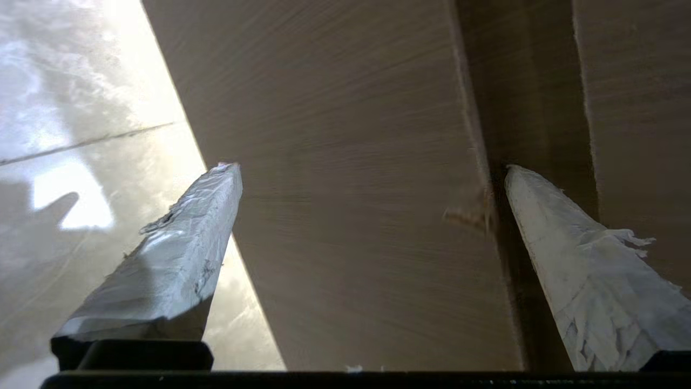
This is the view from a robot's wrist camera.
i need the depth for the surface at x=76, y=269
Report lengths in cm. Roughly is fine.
approx. 37 cm
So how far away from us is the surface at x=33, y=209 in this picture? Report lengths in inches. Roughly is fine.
approx. 14 in
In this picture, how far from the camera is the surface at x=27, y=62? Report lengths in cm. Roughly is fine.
approx. 35 cm
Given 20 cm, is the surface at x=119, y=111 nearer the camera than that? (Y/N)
N
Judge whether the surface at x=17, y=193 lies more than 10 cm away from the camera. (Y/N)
Y
